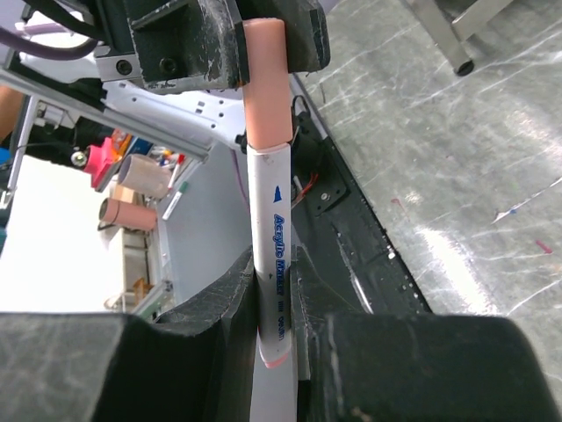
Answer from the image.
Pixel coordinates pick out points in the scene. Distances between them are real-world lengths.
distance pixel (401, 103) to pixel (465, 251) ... 0.228 m
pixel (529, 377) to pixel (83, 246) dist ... 2.839 m
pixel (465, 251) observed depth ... 0.382 m
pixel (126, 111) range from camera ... 0.461 m
